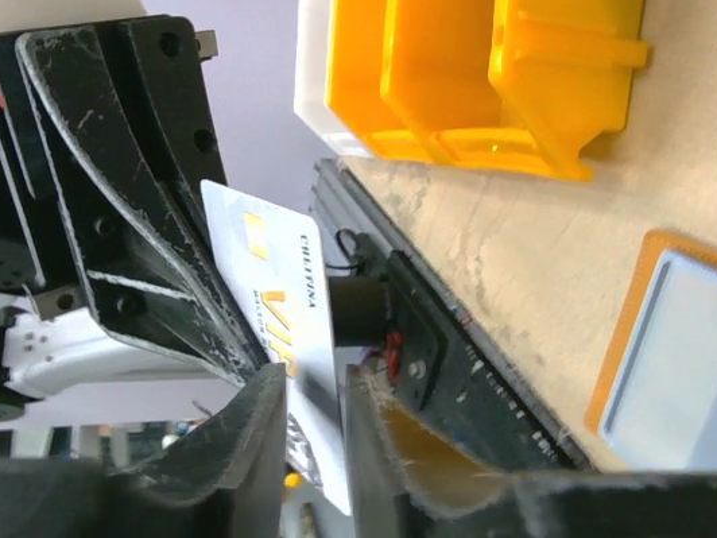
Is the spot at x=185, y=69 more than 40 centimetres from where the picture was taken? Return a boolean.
False
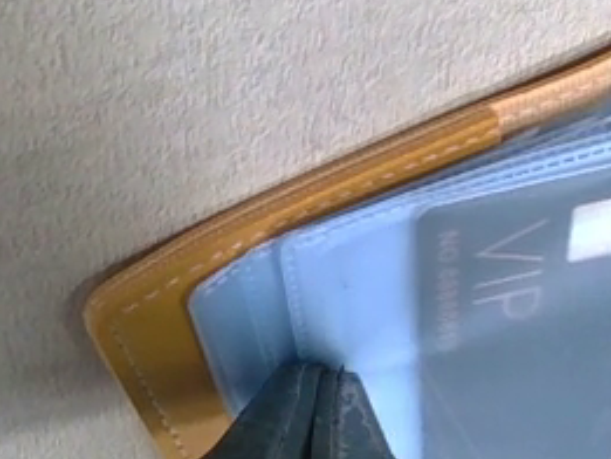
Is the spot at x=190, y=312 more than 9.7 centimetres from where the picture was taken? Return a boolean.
True
